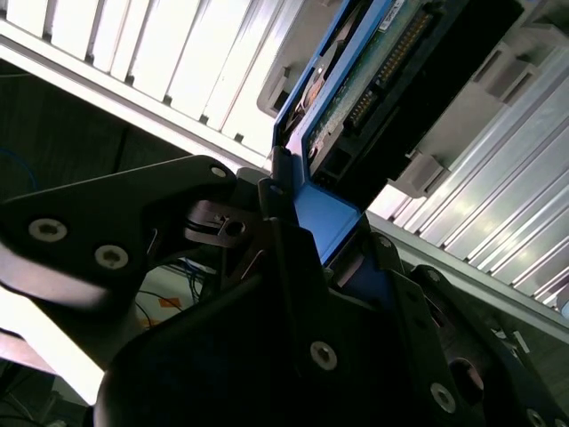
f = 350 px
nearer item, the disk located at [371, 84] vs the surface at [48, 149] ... the disk located at [371, 84]
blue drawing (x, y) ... not in frame
